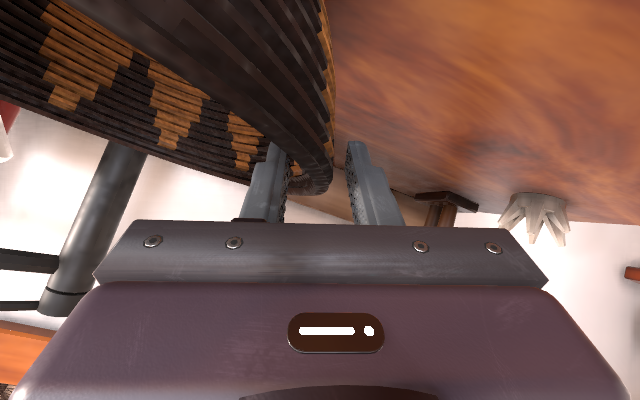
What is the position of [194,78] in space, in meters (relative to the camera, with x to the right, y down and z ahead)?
(-0.024, -0.023, 0.052)

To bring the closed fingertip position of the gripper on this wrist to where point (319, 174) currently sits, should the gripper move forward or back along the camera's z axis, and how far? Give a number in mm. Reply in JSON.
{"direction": "back", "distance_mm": 56}

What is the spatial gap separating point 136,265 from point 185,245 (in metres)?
0.011

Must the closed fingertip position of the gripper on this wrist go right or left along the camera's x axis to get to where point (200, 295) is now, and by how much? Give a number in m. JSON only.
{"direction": "left", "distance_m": 0.024}

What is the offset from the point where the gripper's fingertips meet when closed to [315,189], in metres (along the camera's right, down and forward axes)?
(-0.001, 0.022, -0.022)

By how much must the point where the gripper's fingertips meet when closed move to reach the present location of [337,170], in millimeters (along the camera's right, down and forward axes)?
(36, -32, 380)

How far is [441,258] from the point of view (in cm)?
7.1

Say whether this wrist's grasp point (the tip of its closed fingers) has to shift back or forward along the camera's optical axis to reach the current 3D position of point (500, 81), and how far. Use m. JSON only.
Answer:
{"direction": "forward", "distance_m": 0.020}

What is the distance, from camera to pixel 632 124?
181 mm

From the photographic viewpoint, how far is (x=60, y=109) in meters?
0.239

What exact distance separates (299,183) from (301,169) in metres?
0.011

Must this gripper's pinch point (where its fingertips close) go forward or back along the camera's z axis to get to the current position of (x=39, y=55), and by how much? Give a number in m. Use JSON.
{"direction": "forward", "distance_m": 0.056}

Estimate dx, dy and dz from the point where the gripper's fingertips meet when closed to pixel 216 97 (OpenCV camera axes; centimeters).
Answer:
(-2.1, 0.6, -10.4)

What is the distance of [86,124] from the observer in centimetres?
25.3

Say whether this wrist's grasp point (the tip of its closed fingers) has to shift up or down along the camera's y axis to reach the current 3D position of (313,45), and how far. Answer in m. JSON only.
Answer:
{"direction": "up", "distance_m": 0.023}

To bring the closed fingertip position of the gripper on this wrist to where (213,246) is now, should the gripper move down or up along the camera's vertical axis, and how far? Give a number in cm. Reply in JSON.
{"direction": "down", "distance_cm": 3.9}

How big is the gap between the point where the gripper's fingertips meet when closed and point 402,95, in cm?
12.0

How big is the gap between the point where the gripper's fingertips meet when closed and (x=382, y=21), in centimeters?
9.1

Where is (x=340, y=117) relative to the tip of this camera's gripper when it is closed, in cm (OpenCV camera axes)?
(2.5, -6.9, 15.5)

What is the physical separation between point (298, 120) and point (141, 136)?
0.875 ft
